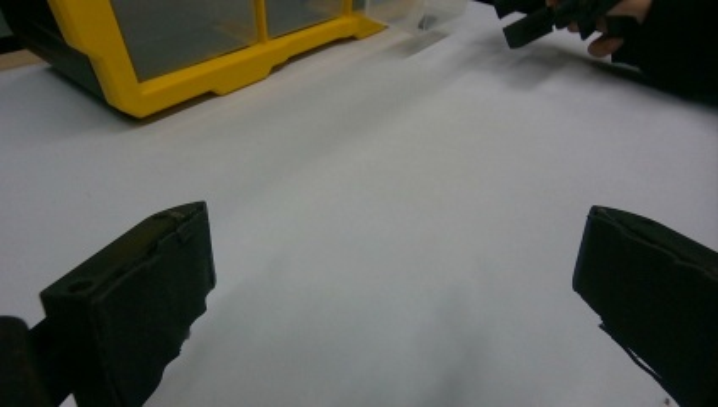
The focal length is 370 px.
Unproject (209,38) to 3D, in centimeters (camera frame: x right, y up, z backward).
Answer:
(-11.4, 12.6, -27.9)

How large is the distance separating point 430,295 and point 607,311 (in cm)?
10.0

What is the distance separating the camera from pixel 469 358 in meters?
0.154

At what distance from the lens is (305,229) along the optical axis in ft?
0.656

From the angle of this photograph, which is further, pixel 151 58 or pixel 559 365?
pixel 151 58

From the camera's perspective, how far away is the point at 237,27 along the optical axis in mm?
296

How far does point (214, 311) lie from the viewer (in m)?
0.160

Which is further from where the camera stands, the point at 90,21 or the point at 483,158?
the point at 483,158

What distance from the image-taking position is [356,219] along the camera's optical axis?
8.18 inches

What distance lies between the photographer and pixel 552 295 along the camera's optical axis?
0.593 feet

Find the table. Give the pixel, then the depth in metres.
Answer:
(393, 280), 0.180 metres

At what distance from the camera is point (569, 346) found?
0.162 meters

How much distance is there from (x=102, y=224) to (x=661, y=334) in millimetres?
227

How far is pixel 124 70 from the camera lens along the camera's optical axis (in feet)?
0.757

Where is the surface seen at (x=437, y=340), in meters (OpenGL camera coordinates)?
(0.034, -0.059, -0.159)

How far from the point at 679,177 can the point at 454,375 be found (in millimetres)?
245

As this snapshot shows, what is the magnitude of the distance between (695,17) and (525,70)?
0.470 feet

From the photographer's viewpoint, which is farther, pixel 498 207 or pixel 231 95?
pixel 231 95
